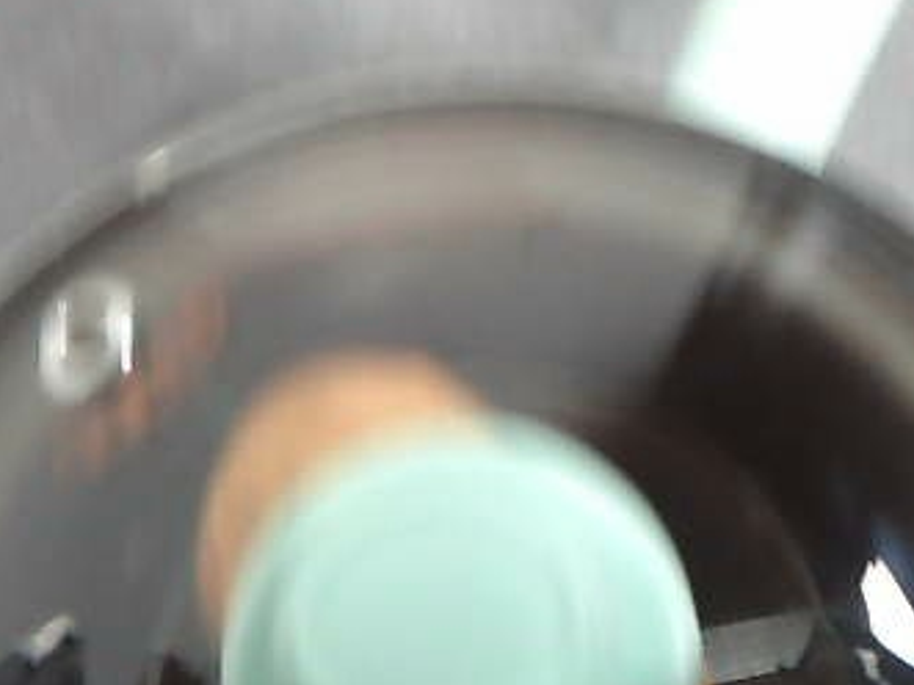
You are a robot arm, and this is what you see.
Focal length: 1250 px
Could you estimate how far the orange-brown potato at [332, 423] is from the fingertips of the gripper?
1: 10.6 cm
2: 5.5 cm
2
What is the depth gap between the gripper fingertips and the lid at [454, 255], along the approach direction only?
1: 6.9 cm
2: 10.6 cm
1
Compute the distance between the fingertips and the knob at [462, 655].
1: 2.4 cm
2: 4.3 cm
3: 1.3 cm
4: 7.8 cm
3
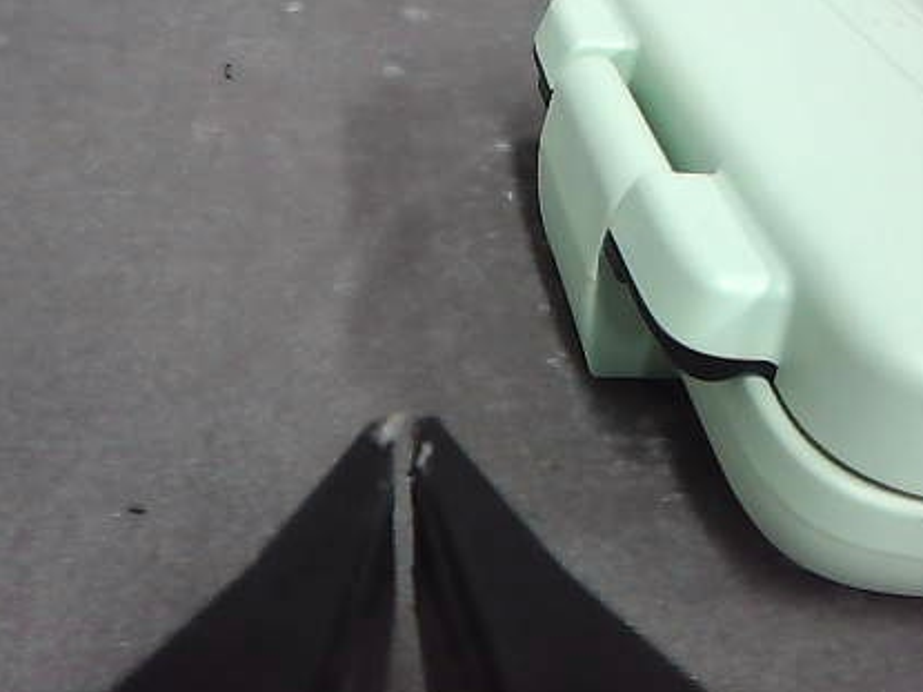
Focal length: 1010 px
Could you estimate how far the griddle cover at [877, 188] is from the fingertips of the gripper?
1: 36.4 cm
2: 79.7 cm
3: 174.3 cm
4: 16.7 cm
4
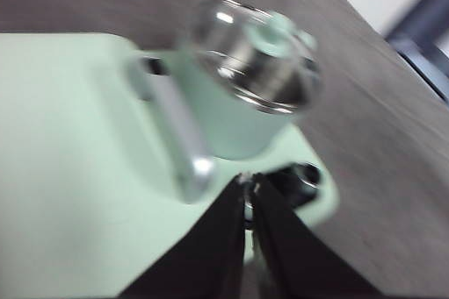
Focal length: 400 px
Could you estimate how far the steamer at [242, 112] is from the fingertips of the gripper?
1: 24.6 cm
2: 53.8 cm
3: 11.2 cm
1
